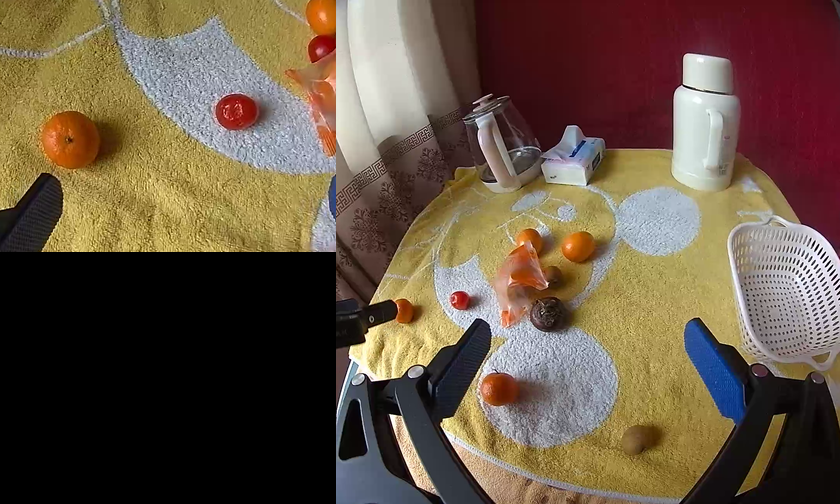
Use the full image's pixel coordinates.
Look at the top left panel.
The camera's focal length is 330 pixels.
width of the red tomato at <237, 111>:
0.03 meters.
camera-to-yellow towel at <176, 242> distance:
0.20 meters.
